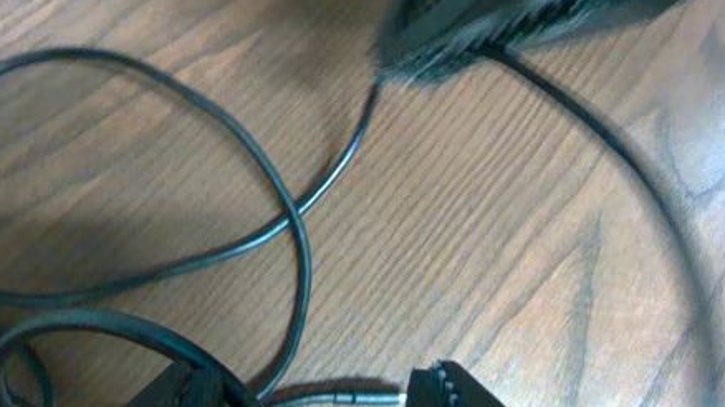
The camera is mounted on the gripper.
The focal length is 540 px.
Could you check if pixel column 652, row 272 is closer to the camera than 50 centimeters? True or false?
true
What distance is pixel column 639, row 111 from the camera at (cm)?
Close to 29.8 centimeters.
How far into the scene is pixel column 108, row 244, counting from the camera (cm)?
20.9 centimeters.
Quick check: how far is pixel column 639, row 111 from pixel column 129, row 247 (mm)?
Just about 265 millimeters.
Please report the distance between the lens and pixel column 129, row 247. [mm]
211 millimeters or so.
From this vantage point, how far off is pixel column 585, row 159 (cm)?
Somewhere near 27.8 centimeters.
